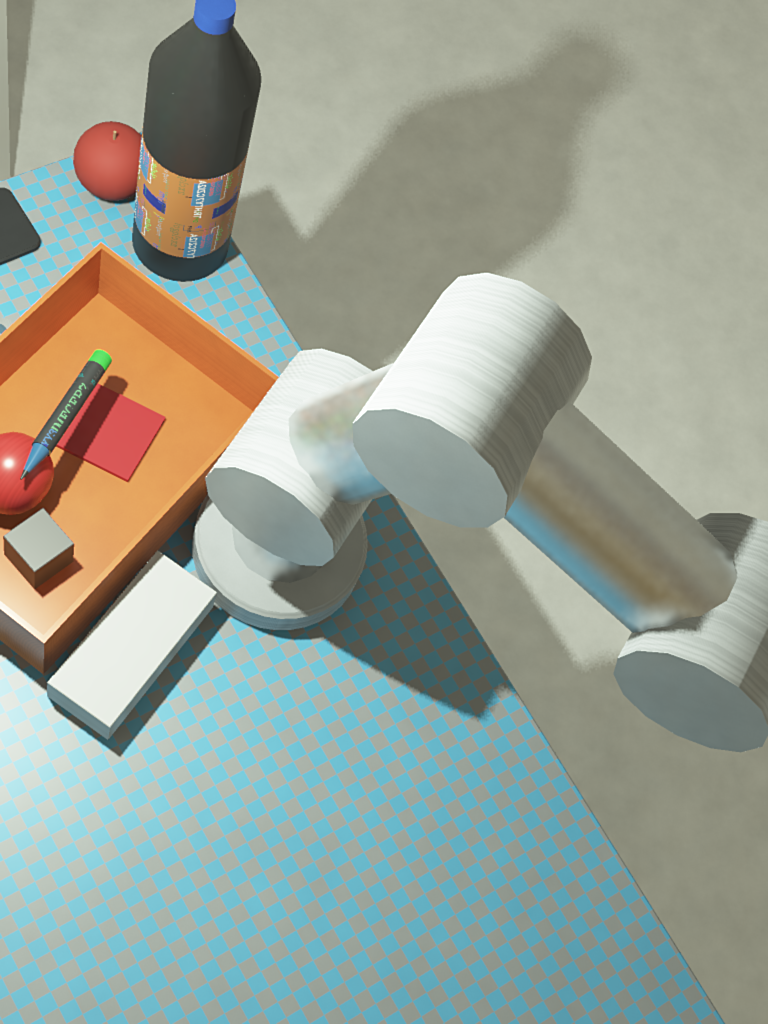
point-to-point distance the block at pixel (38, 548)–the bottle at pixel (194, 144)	1 foot.
